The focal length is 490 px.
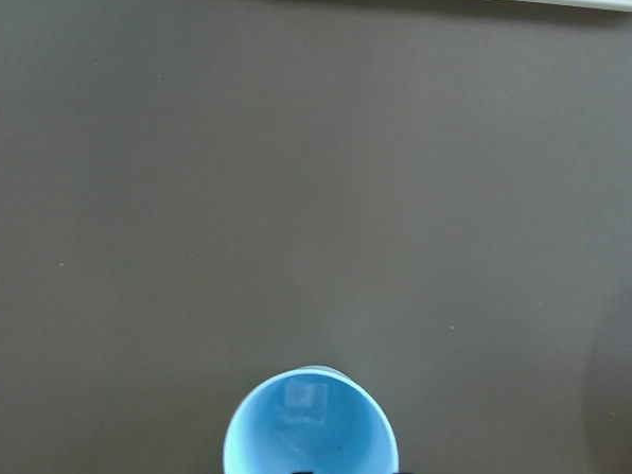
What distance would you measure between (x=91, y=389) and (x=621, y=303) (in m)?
0.328

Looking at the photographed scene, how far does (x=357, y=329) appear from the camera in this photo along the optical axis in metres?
0.301

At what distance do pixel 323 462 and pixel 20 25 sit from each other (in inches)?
13.73

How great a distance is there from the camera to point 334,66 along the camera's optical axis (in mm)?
320

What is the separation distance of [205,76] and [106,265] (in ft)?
0.456

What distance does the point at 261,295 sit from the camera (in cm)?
30.6

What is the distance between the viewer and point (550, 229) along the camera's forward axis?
303 millimetres

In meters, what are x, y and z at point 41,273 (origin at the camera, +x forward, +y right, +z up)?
(0.314, -0.177, -0.023)

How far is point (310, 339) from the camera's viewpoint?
302mm

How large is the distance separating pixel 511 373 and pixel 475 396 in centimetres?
2.5

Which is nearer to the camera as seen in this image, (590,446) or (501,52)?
(590,446)

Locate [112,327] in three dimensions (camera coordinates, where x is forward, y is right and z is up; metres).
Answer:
(0.308, -0.128, -0.057)

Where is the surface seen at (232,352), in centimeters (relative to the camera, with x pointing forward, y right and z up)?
(30.3, -5.1, -7.1)

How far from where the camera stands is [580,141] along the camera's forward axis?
0.308 meters

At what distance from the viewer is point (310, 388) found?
0.289 m

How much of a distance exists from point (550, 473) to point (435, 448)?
6.8 cm

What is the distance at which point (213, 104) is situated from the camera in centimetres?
32.1

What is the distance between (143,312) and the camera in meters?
0.308

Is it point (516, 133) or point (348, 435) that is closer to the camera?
point (348, 435)

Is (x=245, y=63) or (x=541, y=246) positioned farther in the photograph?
(x=245, y=63)

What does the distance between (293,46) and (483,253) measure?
0.182 metres
